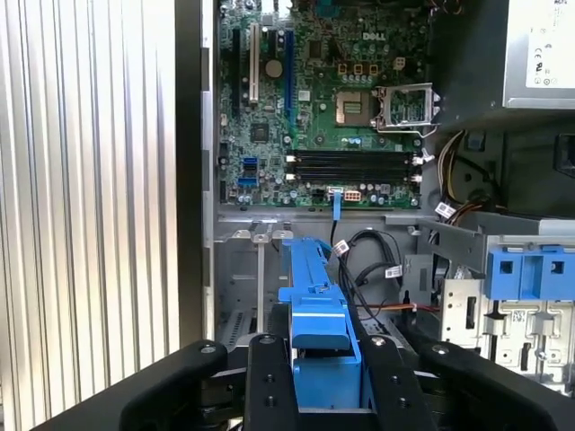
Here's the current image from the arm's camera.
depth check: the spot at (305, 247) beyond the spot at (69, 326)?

No.

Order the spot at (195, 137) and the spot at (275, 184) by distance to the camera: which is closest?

The spot at (195, 137).

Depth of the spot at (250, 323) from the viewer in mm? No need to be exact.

405 mm.

